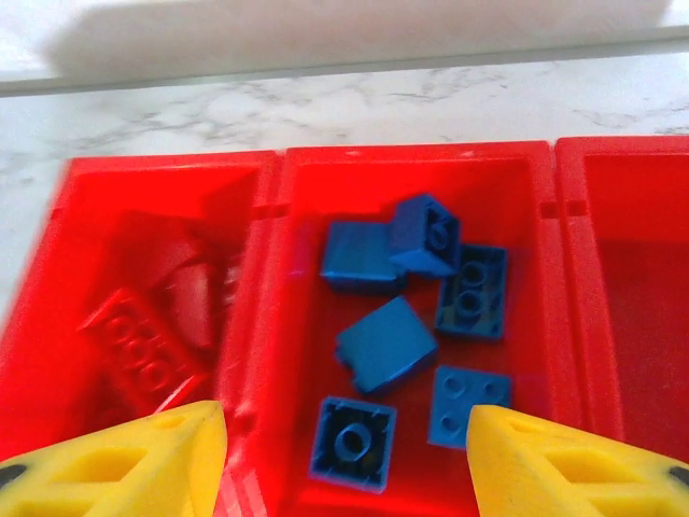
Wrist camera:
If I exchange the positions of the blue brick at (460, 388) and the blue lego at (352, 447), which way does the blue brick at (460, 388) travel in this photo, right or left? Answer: left
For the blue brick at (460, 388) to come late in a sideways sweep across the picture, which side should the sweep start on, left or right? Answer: left
